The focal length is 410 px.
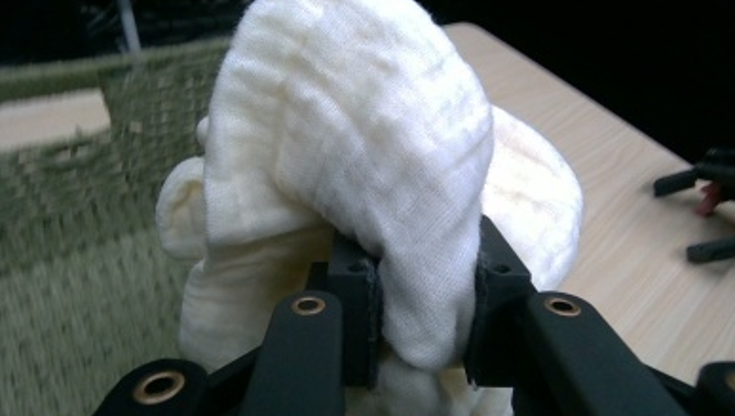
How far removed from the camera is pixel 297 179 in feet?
0.281

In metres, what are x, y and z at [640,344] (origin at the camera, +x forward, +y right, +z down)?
(0.323, 0.220, 0.110)

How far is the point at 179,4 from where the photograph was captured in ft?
5.552

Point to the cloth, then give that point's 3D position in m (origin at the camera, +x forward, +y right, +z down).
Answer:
(369,177), at (0.079, 0.000, -0.006)

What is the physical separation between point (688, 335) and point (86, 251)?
475 mm

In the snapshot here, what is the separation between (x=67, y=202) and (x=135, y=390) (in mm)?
306

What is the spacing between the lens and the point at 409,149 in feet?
0.248

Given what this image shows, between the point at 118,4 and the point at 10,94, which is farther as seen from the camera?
the point at 118,4

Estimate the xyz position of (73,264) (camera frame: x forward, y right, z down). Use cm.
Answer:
(28.0, -19.9, 3.9)

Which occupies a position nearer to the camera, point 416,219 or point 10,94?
point 416,219

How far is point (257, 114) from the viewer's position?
0.284ft

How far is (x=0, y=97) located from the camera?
229mm

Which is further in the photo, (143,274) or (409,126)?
(143,274)

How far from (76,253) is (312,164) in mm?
281

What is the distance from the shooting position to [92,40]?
1.454 meters

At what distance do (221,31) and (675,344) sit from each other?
197.0 cm

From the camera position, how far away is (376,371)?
0.083m

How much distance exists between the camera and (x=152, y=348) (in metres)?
0.254
